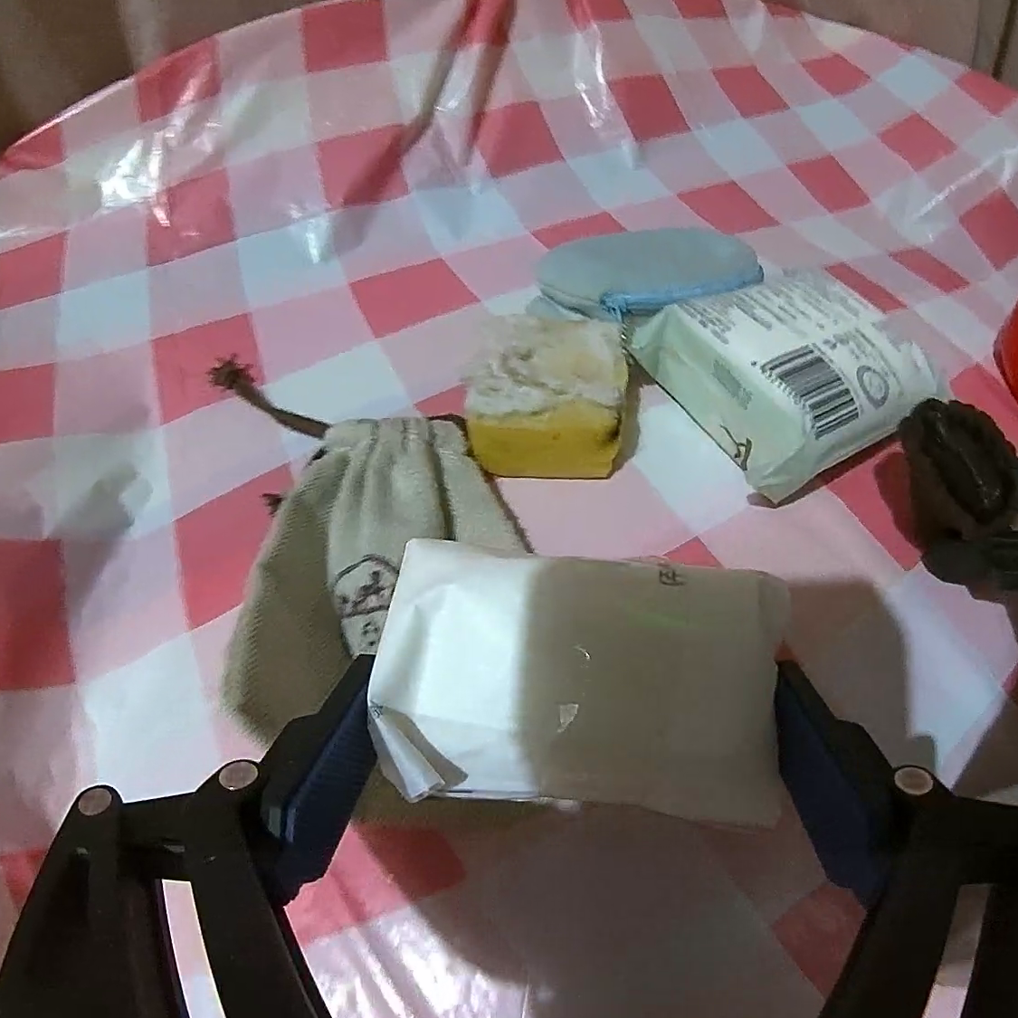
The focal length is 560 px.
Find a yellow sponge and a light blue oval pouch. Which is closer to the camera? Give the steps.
Yellow sponge: at (546, 385), depth ≈ 18.2 cm
Light blue oval pouch: at (616, 275), depth ≈ 21.9 cm
Compare the depths: 18.2 < 21.9
Closer: yellow sponge
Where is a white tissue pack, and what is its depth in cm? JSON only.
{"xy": [520, 675], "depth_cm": 9.8}
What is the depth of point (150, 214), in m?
0.21
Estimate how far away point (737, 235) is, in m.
0.31
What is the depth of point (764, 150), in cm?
34.7
